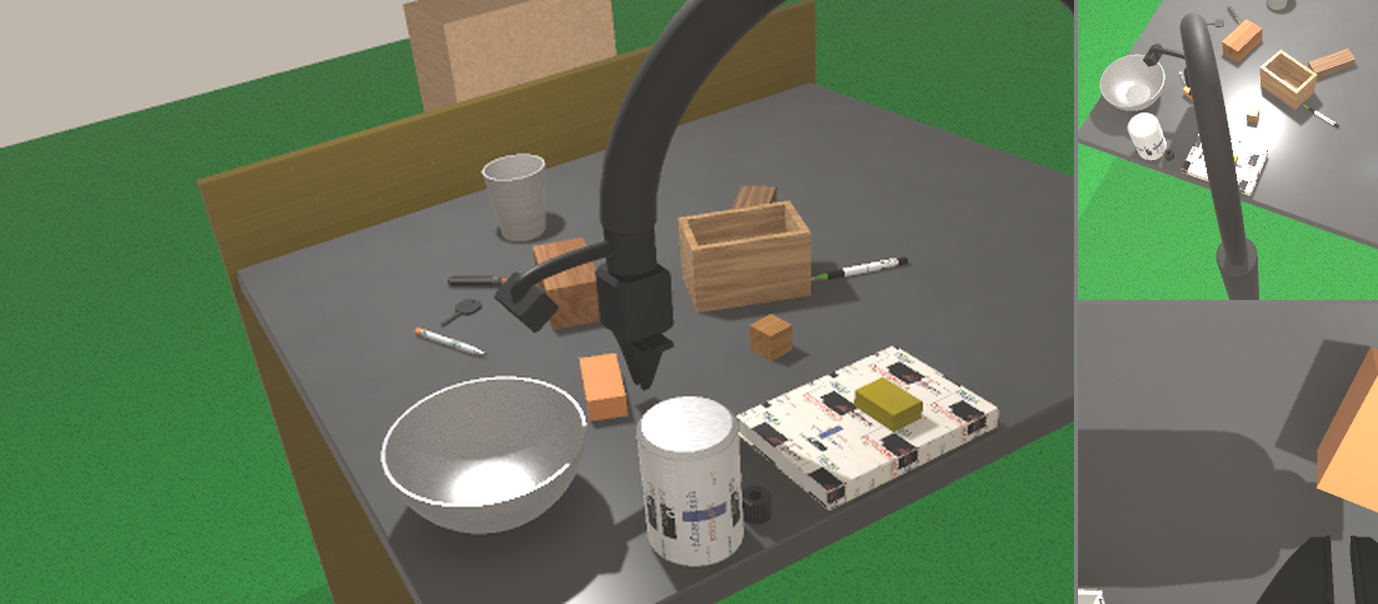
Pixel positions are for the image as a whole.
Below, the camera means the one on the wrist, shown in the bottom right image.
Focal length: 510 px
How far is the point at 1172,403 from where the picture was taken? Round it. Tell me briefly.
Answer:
About 16 cm.
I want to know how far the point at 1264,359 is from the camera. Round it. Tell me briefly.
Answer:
About 15 cm from the camera.
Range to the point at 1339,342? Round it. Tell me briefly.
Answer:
14 cm.
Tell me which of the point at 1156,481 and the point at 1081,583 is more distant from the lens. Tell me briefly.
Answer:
Farther: the point at 1081,583
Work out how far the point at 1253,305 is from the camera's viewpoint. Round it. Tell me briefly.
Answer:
Somewhere near 14 cm.
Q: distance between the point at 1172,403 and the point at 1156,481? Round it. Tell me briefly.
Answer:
3 cm or so.
